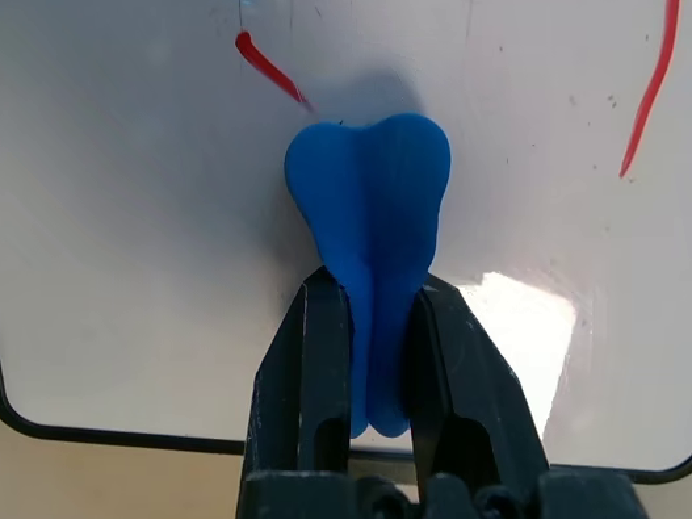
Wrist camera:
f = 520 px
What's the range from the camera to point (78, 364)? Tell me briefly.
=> It's 5.9 in away.
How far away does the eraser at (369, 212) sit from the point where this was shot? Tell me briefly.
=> I'd estimate 4.1 in.
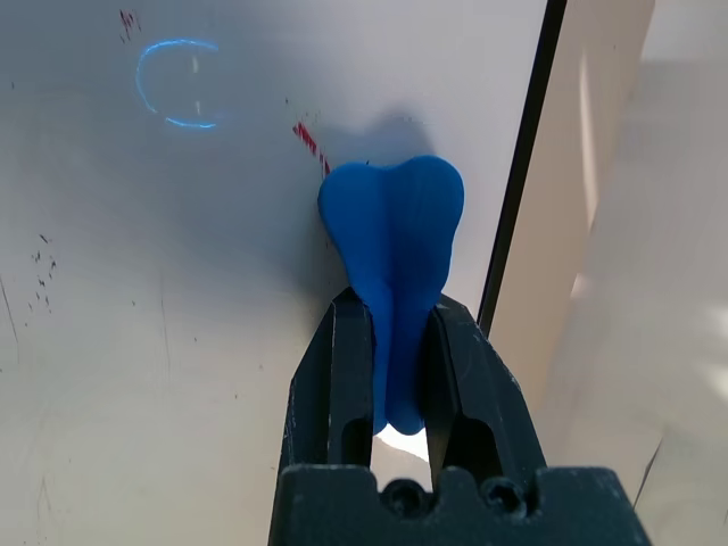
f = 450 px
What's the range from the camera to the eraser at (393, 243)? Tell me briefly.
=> It's 4.2 in away.
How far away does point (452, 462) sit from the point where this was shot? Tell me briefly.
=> I'd estimate 3.4 in.
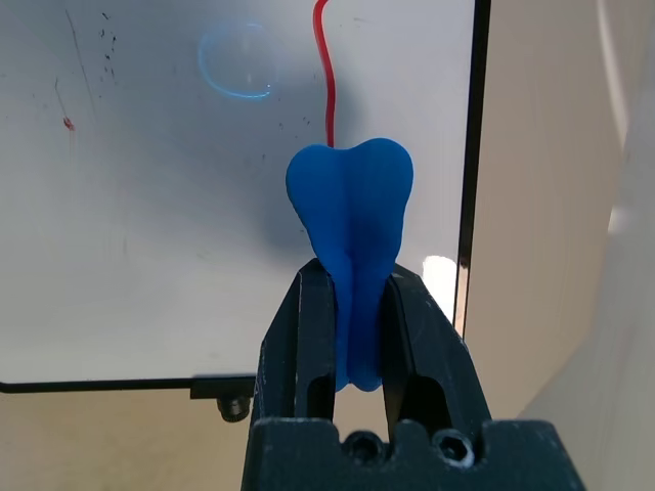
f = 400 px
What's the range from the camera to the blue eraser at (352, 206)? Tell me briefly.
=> It's 4.1 in away.
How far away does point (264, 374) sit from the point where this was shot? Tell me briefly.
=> I'd estimate 3.1 in.
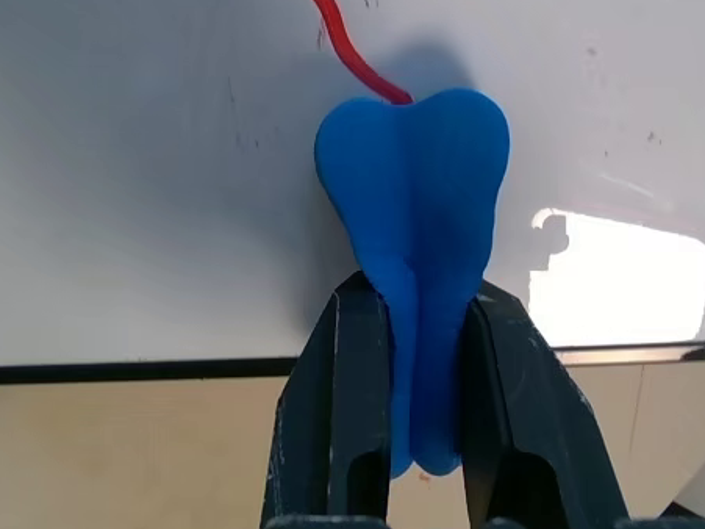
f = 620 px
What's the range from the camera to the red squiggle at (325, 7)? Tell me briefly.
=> It's 4.7 in away.
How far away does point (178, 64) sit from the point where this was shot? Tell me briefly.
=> I'd estimate 4.9 in.
